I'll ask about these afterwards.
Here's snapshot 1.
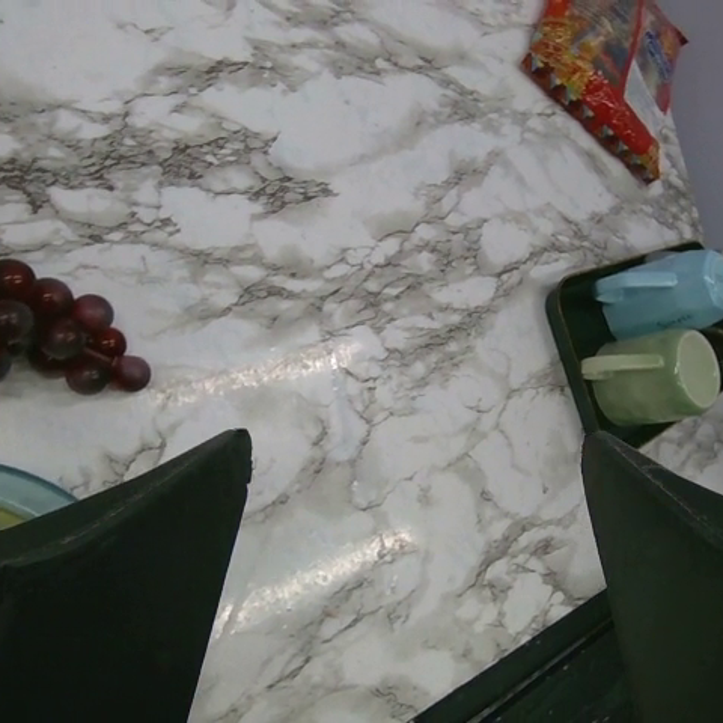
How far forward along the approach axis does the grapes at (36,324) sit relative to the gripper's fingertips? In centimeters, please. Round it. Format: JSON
{"result_cm": 11}

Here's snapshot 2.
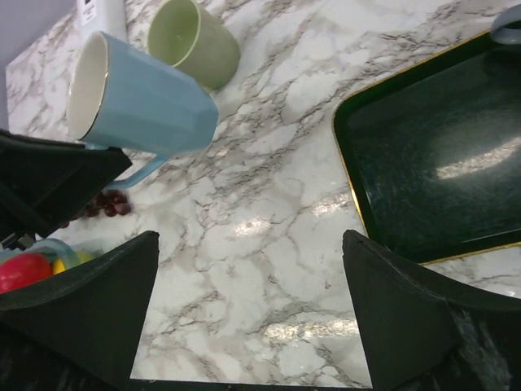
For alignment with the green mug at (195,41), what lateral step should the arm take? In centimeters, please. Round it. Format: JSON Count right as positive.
{"right_cm": -7}

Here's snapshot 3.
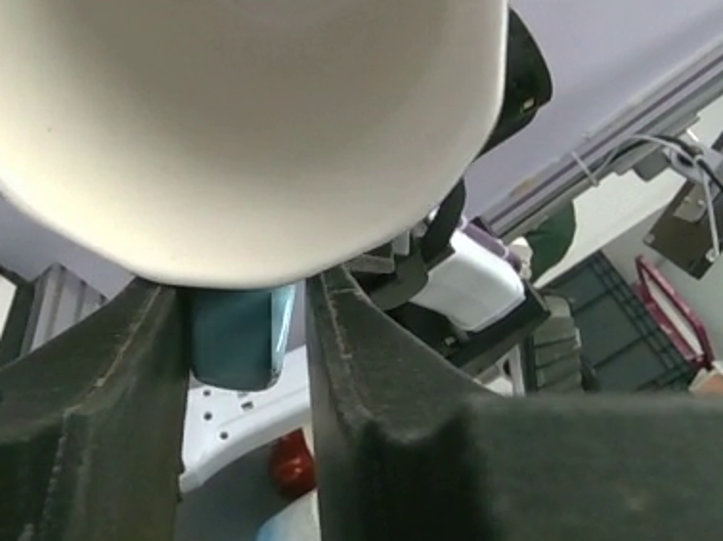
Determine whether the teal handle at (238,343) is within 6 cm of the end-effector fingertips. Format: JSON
{"result": true}

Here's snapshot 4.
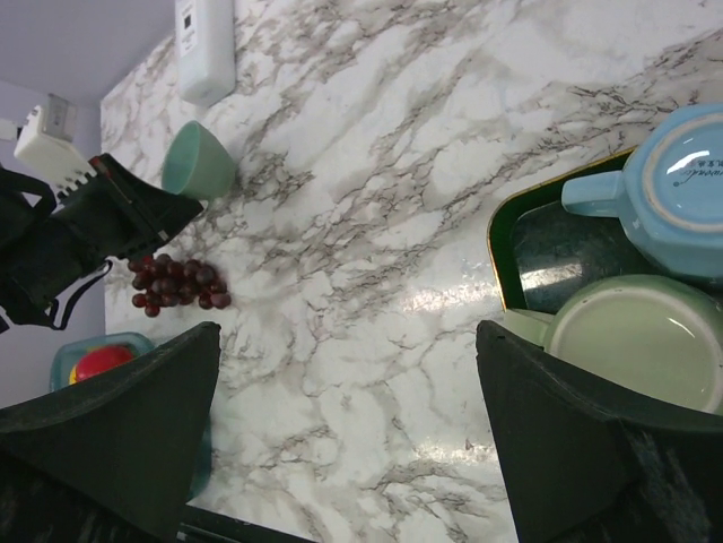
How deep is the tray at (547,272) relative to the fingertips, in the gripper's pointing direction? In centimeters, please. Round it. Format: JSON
{"result_cm": 12}

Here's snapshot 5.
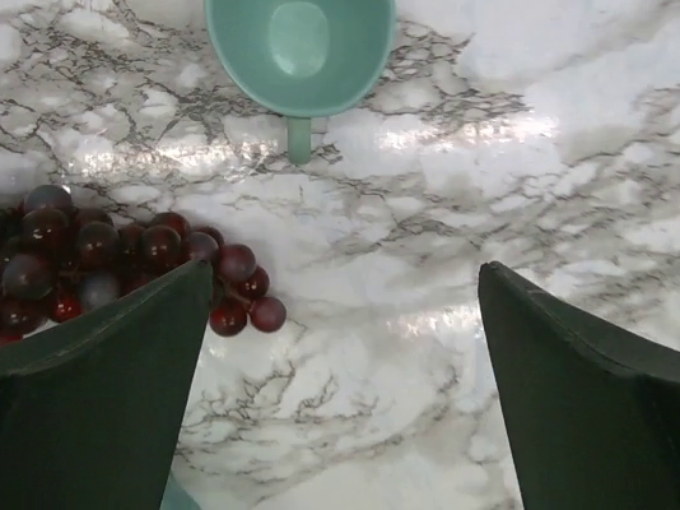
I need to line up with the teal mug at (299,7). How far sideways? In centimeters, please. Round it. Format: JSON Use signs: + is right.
{"right_cm": -3}

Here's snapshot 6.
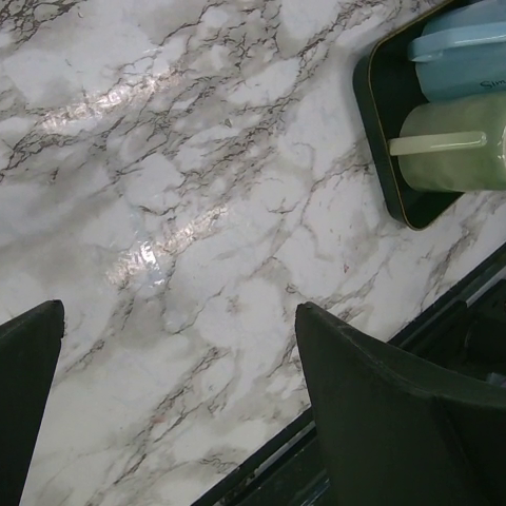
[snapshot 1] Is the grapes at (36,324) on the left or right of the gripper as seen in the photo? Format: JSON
{"result": "left"}

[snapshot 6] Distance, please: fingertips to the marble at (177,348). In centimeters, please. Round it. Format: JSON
{"result_cm": 17}

